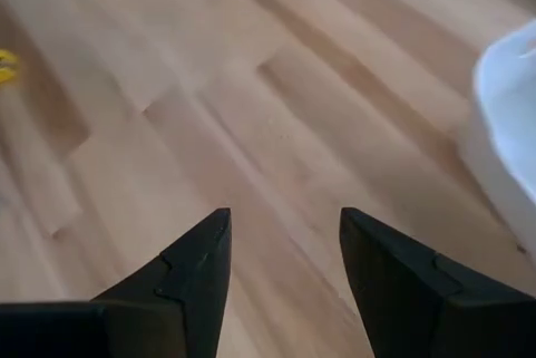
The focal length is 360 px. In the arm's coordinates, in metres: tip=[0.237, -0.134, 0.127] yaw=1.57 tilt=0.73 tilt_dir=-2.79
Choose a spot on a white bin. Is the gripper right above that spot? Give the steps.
White bin: pixel (513, 93)
Where the gripper would land: (335, 251)
Error right in the image ≈ 0.116 m
Error up in the image ≈ 0.094 m
Image right, in the arm's axes = (cos(yaw), sin(yaw)) = (cos(1.57), sin(1.57)) = (0.001, 1.000)
Image up, in the arm's axes = (-sin(yaw), cos(yaw)) = (-1.000, 0.001)
Move = error right × image right + error up × image up = 0.116 × (0.001, 1.000) + 0.094 × (-1.000, 0.001) = (-0.094, 0.116) m
Target = tip + move = (0.237, -0.134) + (-0.094, 0.116) = (0.143, -0.018) m
Length of the move = √((-0.094)² + 0.116²) = 0.149 m
Lined up (within 0.02 m)? 0.149 ≥ 0.02, so no
